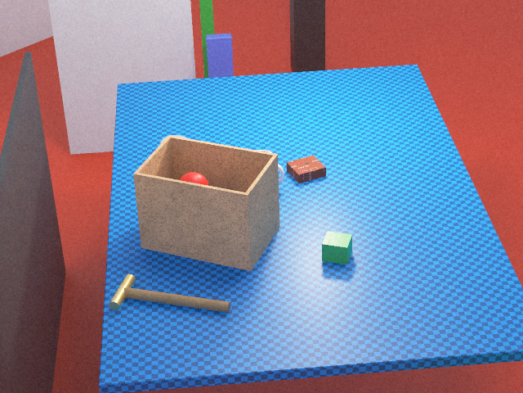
> Compare the depth of the box at x=306, y=169 and the hammer at x=163, y=298. Which is farther?
box
> Work out how far the surface at x=350, y=245 is from the camera's viewpoint. Answer in m.
2.67
> Next, the distance between the box at x=306, y=169 and the block at x=337, y=247. Answer in m.
0.41
> Range to the block at x=337, y=247 (m)?
2.64
